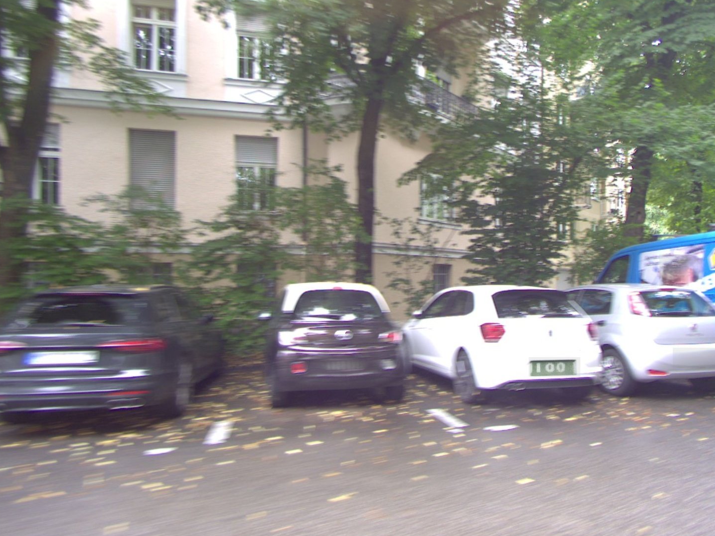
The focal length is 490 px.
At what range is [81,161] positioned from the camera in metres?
14.7

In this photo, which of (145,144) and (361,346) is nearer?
(361,346)

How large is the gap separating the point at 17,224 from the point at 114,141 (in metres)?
6.54

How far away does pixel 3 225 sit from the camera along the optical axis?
8967 mm

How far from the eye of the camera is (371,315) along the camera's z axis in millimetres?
5841

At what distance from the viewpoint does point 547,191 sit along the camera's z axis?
10.8 meters

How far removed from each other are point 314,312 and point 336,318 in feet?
1.03

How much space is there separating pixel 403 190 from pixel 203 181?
20.4 feet

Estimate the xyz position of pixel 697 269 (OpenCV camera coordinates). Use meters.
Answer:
(5.40, 0.03, 7.46)

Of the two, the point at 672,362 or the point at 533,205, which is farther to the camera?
the point at 533,205

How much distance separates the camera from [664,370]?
5.93 metres

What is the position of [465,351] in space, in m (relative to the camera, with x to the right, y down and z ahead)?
(1.30, 0.97, 5.79)

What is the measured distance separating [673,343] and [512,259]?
4749mm

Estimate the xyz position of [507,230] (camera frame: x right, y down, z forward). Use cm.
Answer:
(337, -81, 1085)

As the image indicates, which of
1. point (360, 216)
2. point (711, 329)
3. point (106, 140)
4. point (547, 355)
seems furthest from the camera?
point (106, 140)

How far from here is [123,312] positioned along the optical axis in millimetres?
4901

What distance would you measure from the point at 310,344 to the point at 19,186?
22.4ft

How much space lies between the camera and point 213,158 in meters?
15.3

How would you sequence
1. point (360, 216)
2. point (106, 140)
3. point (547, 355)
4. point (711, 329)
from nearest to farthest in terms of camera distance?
1. point (547, 355)
2. point (711, 329)
3. point (360, 216)
4. point (106, 140)

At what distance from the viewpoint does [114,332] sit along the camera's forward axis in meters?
4.72

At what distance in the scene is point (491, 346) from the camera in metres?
5.52

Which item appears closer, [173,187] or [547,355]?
[547,355]

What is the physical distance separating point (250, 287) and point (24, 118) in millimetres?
4878
